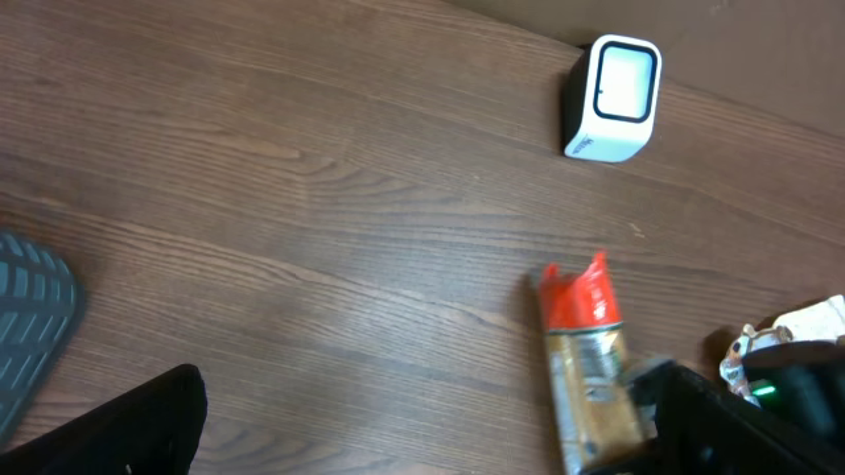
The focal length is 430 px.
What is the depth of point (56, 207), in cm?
40.9
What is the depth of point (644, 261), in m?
0.520
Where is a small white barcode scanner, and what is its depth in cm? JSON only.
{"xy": [609, 96], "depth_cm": 47.7}
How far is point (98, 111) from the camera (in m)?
0.436
